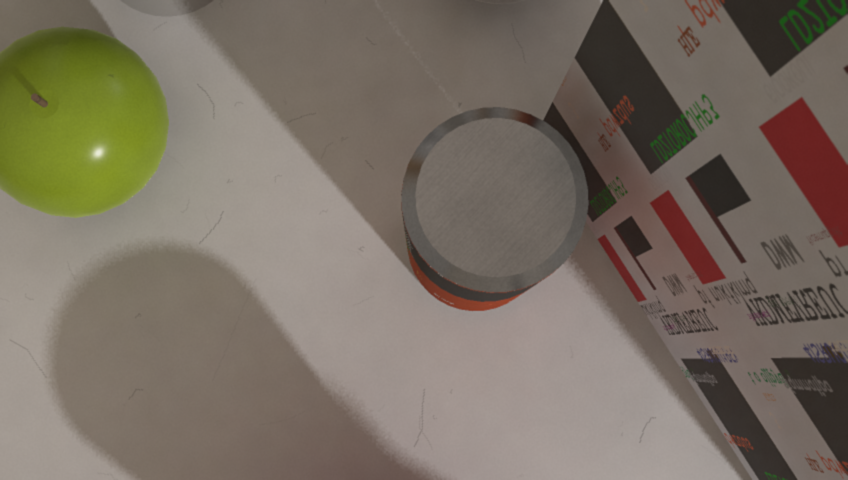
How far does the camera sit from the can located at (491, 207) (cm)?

It's roughly 32.8 cm from the lens.

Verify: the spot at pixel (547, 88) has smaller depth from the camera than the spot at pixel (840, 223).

no

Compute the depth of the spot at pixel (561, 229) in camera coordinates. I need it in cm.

Approximately 32.7 cm.

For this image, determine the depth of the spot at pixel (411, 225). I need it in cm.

Estimated at 33.0 cm.

